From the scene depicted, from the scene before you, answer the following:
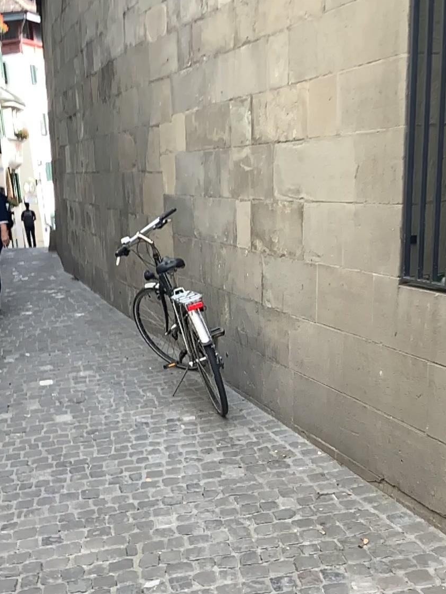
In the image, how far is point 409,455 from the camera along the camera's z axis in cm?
348

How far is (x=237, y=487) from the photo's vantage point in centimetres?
381

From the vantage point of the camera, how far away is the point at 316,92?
13.2 feet

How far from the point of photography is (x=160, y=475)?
13.2 ft

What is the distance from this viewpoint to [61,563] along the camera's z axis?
10.6 feet

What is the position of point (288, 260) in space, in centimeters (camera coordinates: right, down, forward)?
(35, -19, 446)

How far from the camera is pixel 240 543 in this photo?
3269 mm

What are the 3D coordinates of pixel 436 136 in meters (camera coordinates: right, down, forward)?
(0.85, -0.63, 3.41)

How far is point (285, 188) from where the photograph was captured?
175 inches

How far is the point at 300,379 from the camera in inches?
173

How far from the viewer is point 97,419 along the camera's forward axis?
16.1 ft

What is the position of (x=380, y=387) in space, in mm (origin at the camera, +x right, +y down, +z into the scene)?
(686, 396, 3669)
